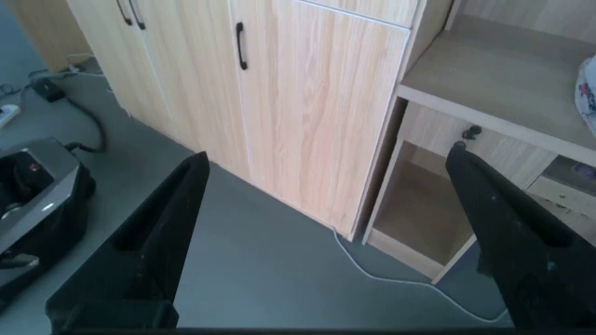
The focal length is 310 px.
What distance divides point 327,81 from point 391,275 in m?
0.663

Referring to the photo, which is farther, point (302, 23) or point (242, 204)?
point (242, 204)

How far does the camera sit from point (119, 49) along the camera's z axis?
103.1cm

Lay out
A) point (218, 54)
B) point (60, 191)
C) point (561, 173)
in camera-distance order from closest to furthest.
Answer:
point (561, 173) → point (218, 54) → point (60, 191)

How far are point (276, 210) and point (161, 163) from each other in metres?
0.503

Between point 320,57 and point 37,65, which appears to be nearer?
point 320,57

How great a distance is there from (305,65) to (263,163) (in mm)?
400

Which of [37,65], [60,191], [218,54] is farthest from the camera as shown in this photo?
[37,65]

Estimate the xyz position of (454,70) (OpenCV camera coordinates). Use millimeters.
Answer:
(327, -219, 629)

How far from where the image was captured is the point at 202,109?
3.252ft

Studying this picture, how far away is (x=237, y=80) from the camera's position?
2.679 feet

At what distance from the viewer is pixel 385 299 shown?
0.944m

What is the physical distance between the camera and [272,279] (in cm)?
96.8

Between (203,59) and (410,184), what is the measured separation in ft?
2.566

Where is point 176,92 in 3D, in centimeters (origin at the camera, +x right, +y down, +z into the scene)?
(-40.2, -27.6, 101.0)

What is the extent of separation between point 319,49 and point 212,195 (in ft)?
2.339

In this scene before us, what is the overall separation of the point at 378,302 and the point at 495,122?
0.635 m

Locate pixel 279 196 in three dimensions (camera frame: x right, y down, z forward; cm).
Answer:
(-6.1, 7.5, 106.7)

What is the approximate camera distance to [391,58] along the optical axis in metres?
0.569

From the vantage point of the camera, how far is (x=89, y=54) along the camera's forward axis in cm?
158.8

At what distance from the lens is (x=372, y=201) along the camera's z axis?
3.082 feet

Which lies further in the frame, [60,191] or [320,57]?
[60,191]

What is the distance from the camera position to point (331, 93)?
684mm
